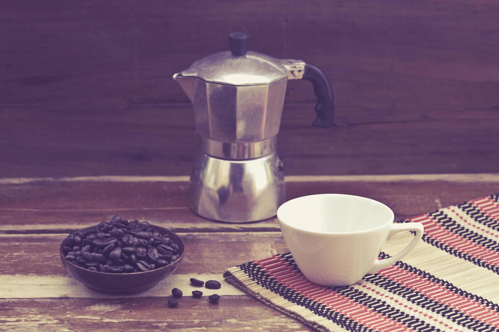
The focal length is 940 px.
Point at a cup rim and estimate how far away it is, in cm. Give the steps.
Position in the image: (337, 233)
Opposite edges: (276, 213), (394, 217)
Apparent size = √((394 − 276)² + (217 − 213)²) = 118 px
Actual size ≈ 8.6 cm
Distance from the camera = focal length × actual size / apparent size = 940 × 8.6 / 118 = 68.5 cm
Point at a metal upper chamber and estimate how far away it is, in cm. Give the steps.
Position in the image: (238, 98)
Opposite edges: (223, 157), (248, 36)
Apparent size = √((248 − 223)² + (157 − 36)²) = 124 px
Actual size ≈ 10.6 cm
Distance from the camera = focal length × actual size / apparent size = 940 × 10.6 / 124 = 80.4 cm
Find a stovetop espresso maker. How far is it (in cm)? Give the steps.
Position in the image: (243, 129)
Opposite edges: (227, 220), (248, 35)
Apparent size = √((248 − 227)² + (220 − 35)²) = 186 px
Actual size ≈ 16.3 cm
Distance from the camera = focal length × actual size / apparent size = 940 × 16.3 / 186 = 82.4 cm
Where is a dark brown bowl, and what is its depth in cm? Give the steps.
Position in the image: (124, 278)
Opposite edges: (73, 276), (179, 263)
Apparent size = √((179 − 73)² + (276 − 263)²) = 107 px
Actual size ≈ 7.8 cm
Distance from the camera = focal length × actual size / apparent size = 940 × 7.8 / 107 = 68.5 cm
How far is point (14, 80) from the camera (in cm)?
91.5
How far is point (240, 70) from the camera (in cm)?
78.9
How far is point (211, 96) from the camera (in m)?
0.795
